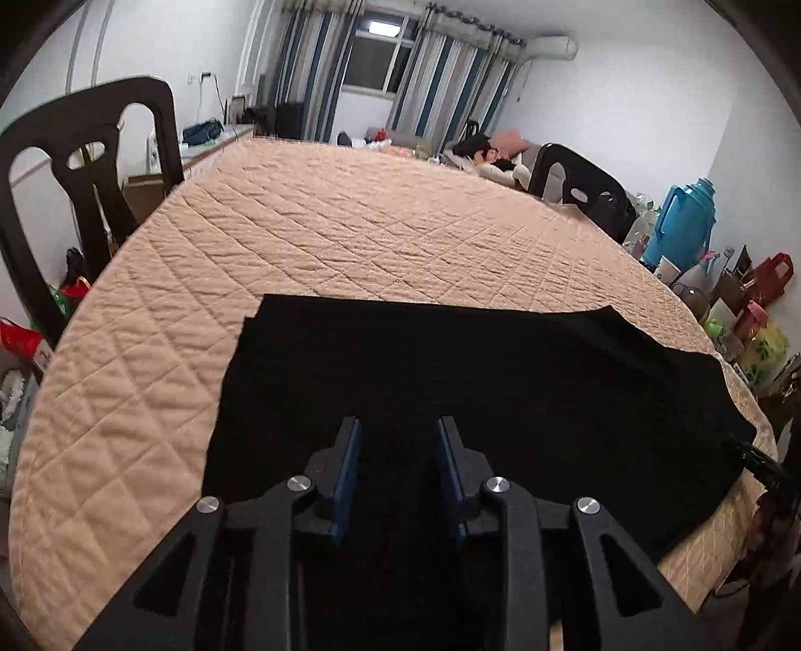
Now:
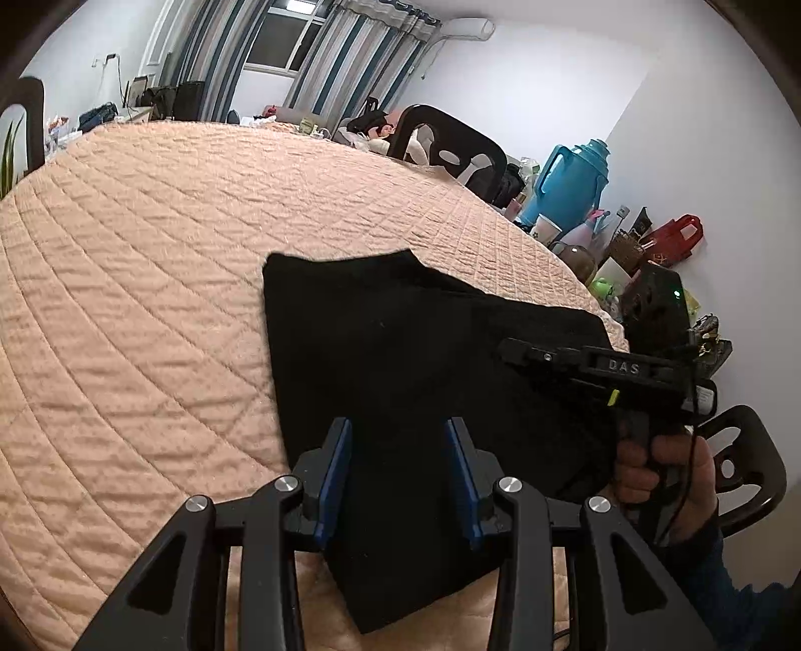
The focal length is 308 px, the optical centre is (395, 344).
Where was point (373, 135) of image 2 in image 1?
[479, 159]
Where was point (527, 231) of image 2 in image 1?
[652, 271]
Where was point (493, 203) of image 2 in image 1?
[616, 240]
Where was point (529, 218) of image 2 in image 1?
[651, 258]
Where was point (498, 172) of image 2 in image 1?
[620, 209]
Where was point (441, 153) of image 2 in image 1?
[572, 191]
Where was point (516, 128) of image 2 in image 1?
[616, 153]
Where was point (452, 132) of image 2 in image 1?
[581, 171]
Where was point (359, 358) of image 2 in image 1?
[618, 397]
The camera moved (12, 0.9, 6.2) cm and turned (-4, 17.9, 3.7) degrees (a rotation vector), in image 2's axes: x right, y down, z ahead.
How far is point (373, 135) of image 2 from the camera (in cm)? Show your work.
Same point in image 1: (479, 159)
Lens distortion: too large to triangulate
Estimated depth ≈ 265.7 cm
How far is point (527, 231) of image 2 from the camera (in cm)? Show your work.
Same point in image 1: (652, 271)
Lens distortion: too large to triangulate
Estimated depth ≈ 72.8 cm
